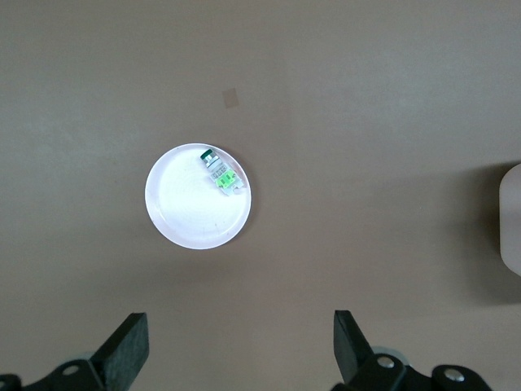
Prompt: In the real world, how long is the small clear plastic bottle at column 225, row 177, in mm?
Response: 77mm

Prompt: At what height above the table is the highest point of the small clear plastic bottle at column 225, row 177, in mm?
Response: 30mm

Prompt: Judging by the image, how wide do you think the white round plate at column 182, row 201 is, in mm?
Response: 185mm

